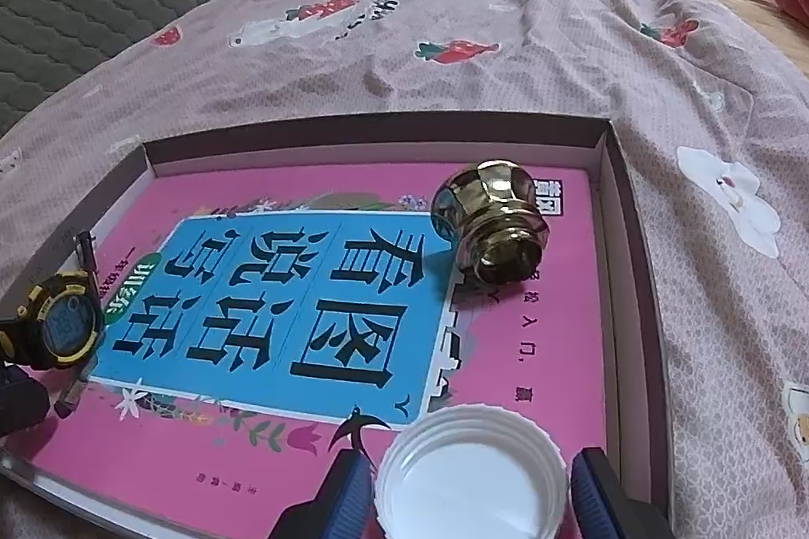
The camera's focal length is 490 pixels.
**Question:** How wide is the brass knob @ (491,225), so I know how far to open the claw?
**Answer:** 3.7 centimeters

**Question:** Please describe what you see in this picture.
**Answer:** A shallow open box holds a pink book with a blue panel and large Chinese characters on its cover. A shiny gold-coloured knob-like object lies on the book, and a black and yellow digital watch is at the left. Near the bottom, a round white cap sits between the dark jaws of a gripper.

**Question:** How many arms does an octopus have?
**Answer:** An octopus has eight arms.

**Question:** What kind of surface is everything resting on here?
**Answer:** Everything rests on a pale pinkish fabric, like bedding, printed with strawberries and white flowers.

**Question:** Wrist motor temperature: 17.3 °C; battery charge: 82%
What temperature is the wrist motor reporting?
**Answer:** The wrist motor is reporting 17.3 °C.

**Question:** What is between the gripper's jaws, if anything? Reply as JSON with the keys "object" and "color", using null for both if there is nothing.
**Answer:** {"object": "round cap", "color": "white"}

